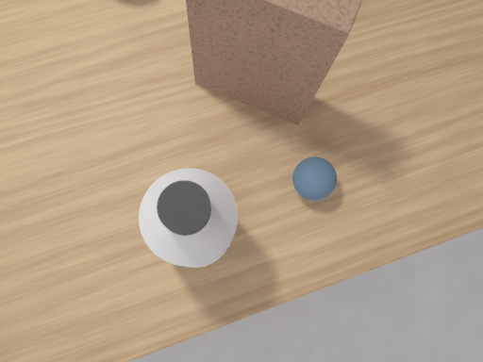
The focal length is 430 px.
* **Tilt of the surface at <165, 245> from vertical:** 36°
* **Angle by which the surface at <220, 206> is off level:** 54°
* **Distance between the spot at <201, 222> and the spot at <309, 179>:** 138mm
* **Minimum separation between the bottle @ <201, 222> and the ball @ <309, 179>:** 59mm
